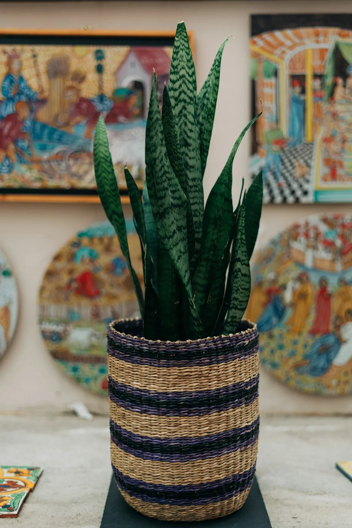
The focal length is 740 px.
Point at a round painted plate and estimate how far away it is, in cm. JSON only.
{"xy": [88, 301], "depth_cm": 150.7}
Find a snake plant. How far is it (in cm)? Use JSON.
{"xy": [183, 215], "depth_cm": 107.2}
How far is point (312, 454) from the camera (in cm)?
135.5
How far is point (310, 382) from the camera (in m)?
1.514
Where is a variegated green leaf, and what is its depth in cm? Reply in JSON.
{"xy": [188, 123], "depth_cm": 110.3}
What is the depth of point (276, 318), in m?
1.511
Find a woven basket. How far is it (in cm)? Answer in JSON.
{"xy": [183, 420], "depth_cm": 107.3}
